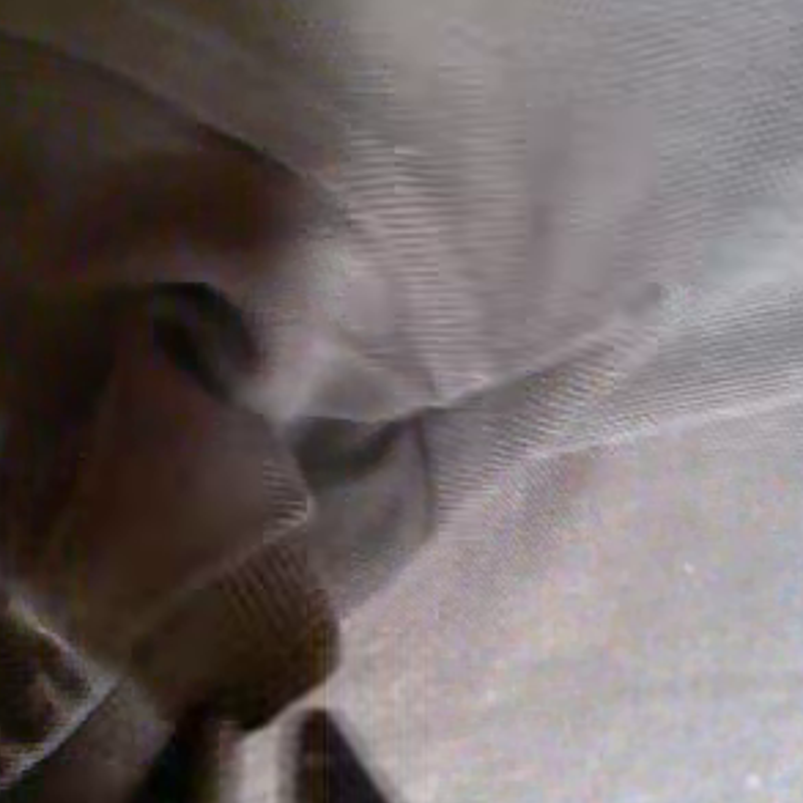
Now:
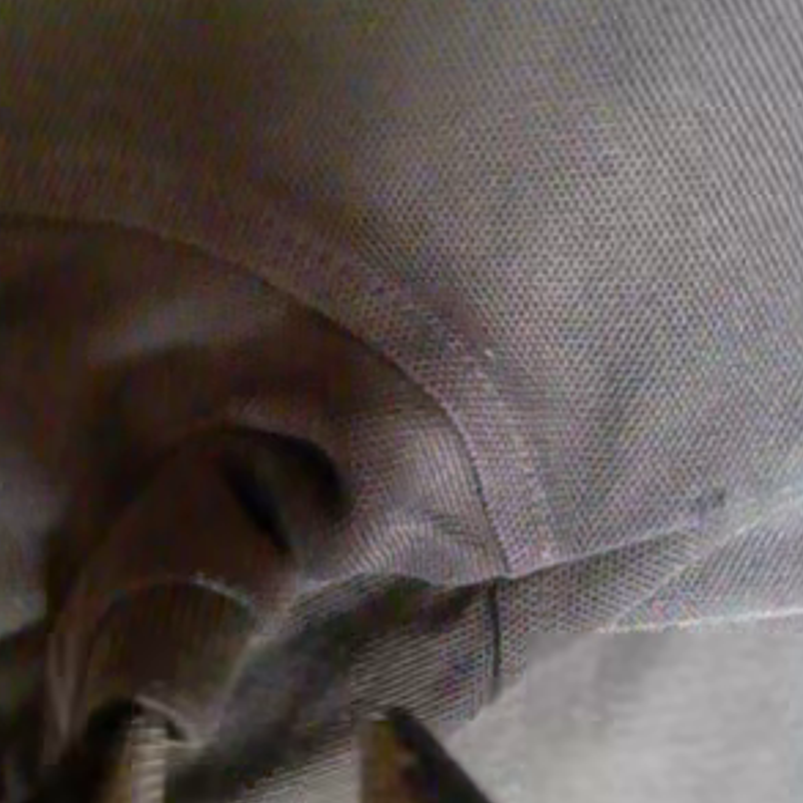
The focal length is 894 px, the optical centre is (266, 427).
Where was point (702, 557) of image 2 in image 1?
[636, 362]
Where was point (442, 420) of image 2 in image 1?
[356, 235]
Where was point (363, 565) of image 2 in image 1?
[289, 410]
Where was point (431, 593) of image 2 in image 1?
[355, 431]
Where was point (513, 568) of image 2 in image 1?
[441, 394]
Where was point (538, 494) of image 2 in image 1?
[465, 310]
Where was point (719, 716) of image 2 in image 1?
[647, 535]
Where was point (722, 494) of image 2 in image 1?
[656, 289]
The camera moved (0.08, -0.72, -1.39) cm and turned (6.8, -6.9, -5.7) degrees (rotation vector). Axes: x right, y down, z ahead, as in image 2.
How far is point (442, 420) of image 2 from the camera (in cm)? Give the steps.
Match in image 1: (356, 235)
Lens distortion: small
With the camera's turn undone = (356, 235) rotated by (-6.8, 6.9, 5.7) degrees = (478, 356)
Disparity in y = 356 - 420 = -64 px
Pixels from centre = 356 - 427 = -71 px
Depth = (focal length × move down - pixels from centre × move ahead) / disparity = (894 × (-0.72) - (-71) × (-1.39)) / (-64) = (-643.68 - 98.69) / (-64) = -742.37 / (-64) = 11.6 cm
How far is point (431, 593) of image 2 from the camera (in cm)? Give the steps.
Match in image 1: (355, 431)
Lens distortion: small
With the camera's turn undone = (355, 431) rotated by (-6.8, 6.9, 5.7) degrees = (461, 553)
Disparity in y = 553 - 593 = -40 px
Pixels from centre = 553 - 427 = 126 px
Depth = (focal length × move down - pixels from centre × move ahead) / disparity = (894 × (-0.72) - 126 × (-1.39)) / (-40) = (-643.68 - (-175.14)) / (-40) = -468.54 / (-40) = 11.7 cm
